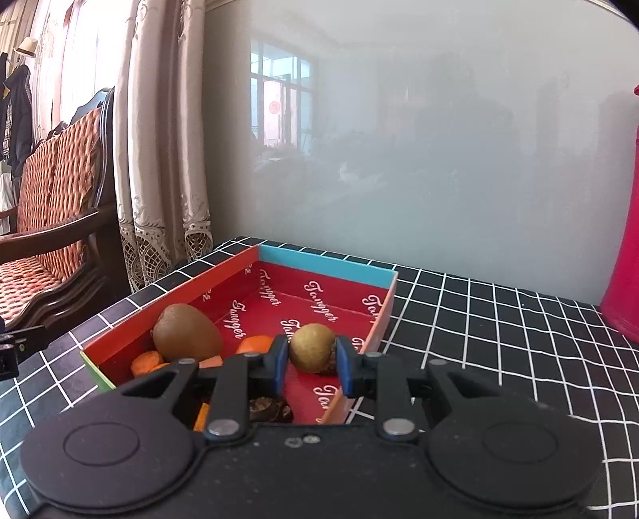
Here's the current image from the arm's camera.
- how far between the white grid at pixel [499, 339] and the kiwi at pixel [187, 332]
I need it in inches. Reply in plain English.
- distance from the white grid at pixel [499, 339] to the kiwi at pixel [187, 332] is roughly 12.0 inches
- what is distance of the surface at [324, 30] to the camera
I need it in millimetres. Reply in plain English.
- The depth of the surface at [324, 30] is 381 millimetres.
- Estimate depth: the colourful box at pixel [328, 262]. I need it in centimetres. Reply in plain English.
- Relative to the camera, the colourful box at pixel [328, 262] sits at a depth of 31.5 centimetres.
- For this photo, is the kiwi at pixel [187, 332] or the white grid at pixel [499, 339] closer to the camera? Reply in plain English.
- The nearer to the camera, of the kiwi at pixel [187, 332] and the white grid at pixel [499, 339], is the kiwi.
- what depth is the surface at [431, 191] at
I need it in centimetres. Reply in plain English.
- The surface at [431, 191] appears at a camera distance of 41.7 centimetres.
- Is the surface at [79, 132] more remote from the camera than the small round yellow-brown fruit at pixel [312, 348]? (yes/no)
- yes
